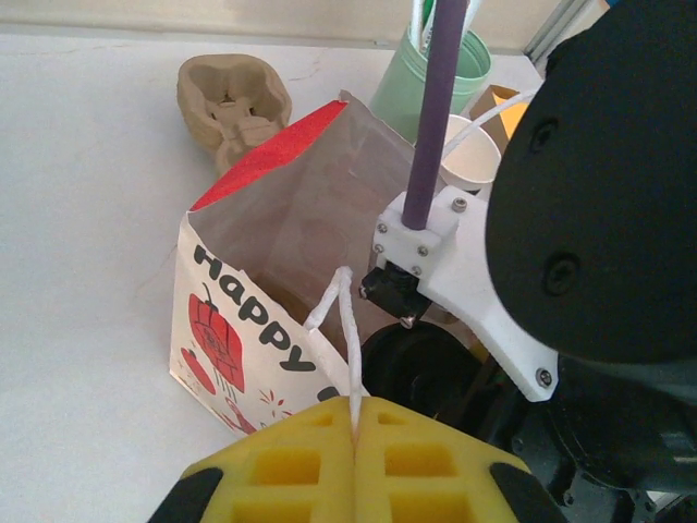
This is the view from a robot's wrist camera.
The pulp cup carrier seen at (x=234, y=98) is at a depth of 19 in.
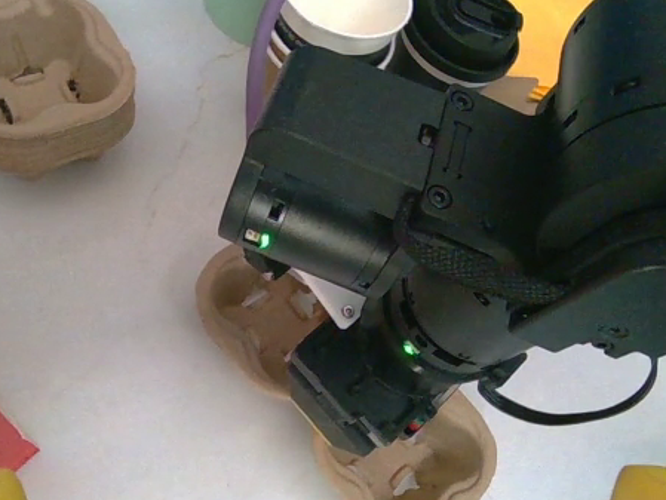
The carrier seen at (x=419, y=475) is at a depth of 15 in.
